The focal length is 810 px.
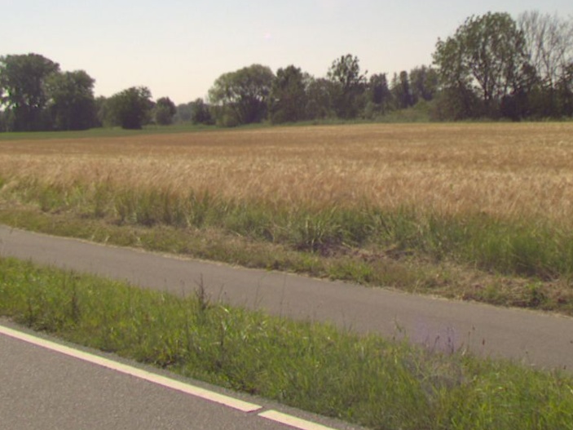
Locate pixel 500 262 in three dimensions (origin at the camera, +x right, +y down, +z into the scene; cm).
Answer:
(245, 51, 943)

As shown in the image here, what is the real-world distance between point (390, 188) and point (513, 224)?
405cm

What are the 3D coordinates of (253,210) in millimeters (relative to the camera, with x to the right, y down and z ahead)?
(-515, -69, 12502)

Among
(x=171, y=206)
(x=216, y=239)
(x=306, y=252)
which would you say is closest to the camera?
(x=306, y=252)

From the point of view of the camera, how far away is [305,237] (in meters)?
11.3

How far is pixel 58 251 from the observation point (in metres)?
12.5

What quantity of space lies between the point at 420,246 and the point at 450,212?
65 cm

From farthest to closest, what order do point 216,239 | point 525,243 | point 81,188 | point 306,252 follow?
point 81,188, point 216,239, point 306,252, point 525,243

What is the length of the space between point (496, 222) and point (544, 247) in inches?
54.8

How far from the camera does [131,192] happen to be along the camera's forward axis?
1427 centimetres

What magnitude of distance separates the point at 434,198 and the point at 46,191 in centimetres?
922

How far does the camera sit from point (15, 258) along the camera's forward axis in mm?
11870

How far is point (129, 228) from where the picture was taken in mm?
14005

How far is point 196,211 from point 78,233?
2.02 metres

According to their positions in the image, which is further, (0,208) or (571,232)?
(0,208)

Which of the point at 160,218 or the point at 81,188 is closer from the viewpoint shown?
the point at 160,218

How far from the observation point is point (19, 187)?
19.6 meters

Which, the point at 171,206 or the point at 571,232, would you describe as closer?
the point at 571,232

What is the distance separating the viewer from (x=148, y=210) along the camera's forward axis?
45.9 feet

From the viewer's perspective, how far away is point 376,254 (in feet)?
34.6

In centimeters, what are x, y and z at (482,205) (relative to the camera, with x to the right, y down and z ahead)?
(287, -15, 1191)

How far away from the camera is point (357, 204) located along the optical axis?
11698 millimetres

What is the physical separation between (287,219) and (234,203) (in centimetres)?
128
